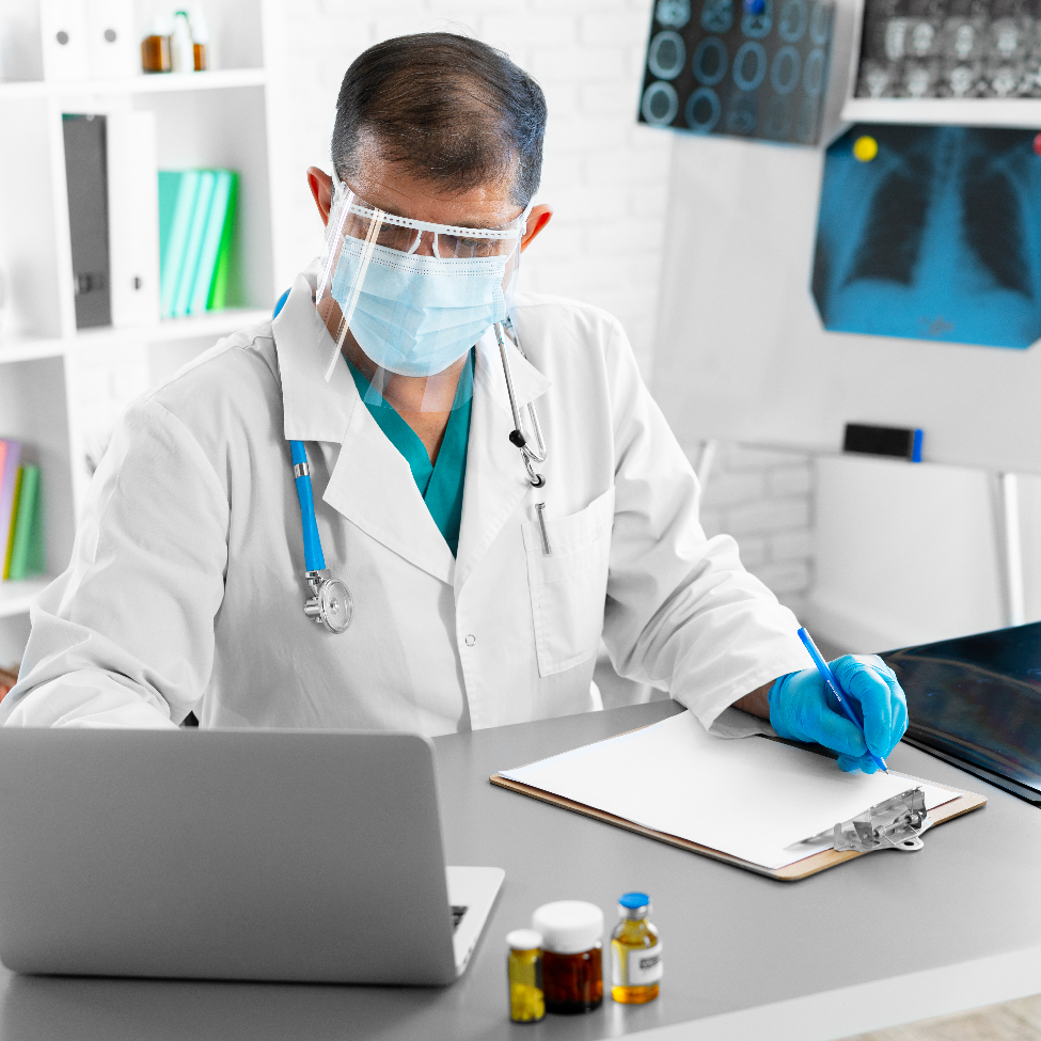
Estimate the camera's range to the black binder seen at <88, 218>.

8.6 feet

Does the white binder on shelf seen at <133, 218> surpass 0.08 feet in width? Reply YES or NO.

YES

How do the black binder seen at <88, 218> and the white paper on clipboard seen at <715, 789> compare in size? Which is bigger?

The white paper on clipboard

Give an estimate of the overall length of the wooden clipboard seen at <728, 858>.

1.2 feet

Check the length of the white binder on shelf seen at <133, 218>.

0.9 feet

